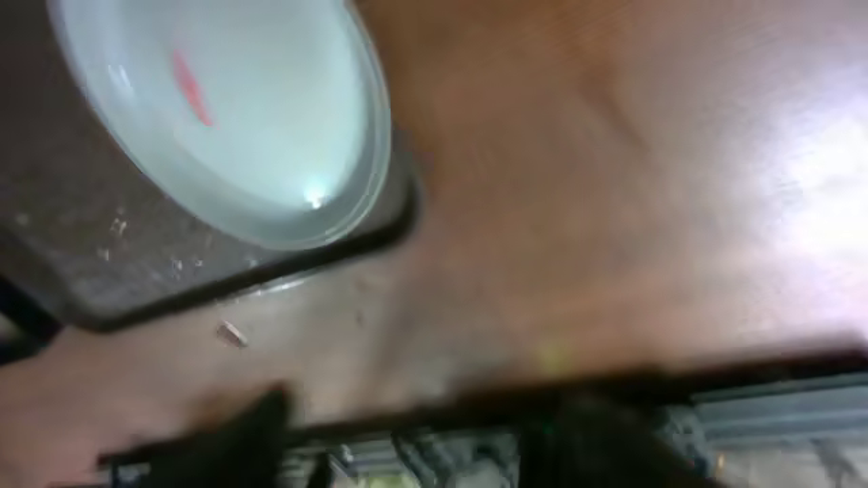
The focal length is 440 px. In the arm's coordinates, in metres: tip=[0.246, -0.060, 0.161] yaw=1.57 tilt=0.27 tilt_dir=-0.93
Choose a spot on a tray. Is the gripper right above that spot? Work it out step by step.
Tray: pixel (124, 258)
Going straight down, the gripper lands at: (501, 135)
Error right in the image ≈ -0.300 m
Error up in the image ≈ -0.131 m
Image right, in the arm's axes = (cos(yaw), sin(yaw)) = (cos(1.57), sin(1.57)) = (0.001, 1.000)
Image up, in the arm's axes = (-sin(yaw), cos(yaw)) = (-1.000, 0.001)
Move = error right * image right + error up * image up = -0.300 * (0.001, 1.000) + (-0.131) * (-1.000, 0.001) = (0.131, -0.300) m
Target = tip + move = (0.246, -0.060) + (0.131, -0.300) = (0.377, -0.360) m
Distance to move = sqrt(0.131^2 + (-0.300)^2) = 0.327 m
Lined up (within 0.02 m)? 0.327 >= 0.02, so no
